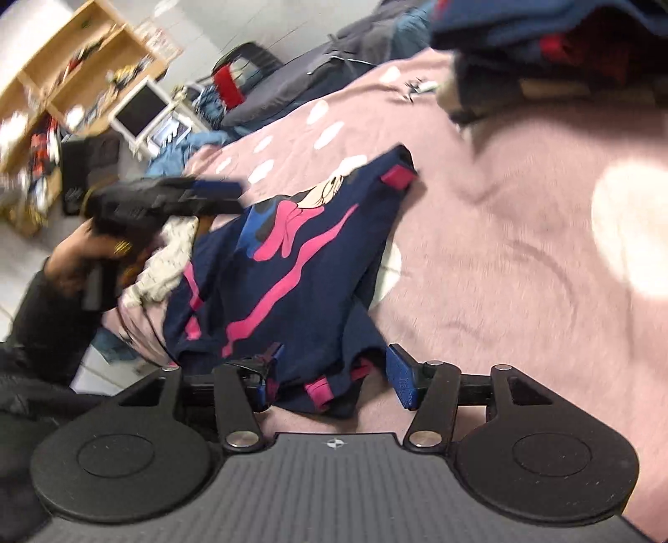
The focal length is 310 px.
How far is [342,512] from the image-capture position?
1.47 inches

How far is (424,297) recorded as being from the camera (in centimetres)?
18.2

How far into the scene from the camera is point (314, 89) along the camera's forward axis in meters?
1.107

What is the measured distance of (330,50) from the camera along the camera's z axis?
3.026 feet

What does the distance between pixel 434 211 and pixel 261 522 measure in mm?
219

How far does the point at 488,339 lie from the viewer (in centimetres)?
13.7

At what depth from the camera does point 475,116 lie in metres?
0.223

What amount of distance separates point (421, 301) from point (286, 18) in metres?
2.176

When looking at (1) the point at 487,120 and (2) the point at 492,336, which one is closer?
(2) the point at 492,336

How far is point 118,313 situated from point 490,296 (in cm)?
91.8

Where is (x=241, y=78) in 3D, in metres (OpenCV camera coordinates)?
(-0.682, -1.369, 1.827)

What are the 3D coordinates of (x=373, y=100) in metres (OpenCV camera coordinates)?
(0.062, -0.296, 0.482)

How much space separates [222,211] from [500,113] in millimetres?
229

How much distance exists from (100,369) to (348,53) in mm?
1585

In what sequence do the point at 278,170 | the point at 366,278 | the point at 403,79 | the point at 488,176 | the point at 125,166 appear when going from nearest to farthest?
the point at 488,176 < the point at 366,278 < the point at 403,79 < the point at 278,170 < the point at 125,166

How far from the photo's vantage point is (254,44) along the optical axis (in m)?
1.720

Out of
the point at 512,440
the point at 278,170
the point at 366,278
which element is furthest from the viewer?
the point at 278,170

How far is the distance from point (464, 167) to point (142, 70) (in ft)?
6.791

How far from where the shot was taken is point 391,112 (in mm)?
402

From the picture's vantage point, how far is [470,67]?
0.541ft

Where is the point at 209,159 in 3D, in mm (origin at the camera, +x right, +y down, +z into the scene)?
(-464, -402, 1007)

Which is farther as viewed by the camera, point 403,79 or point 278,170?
point 278,170
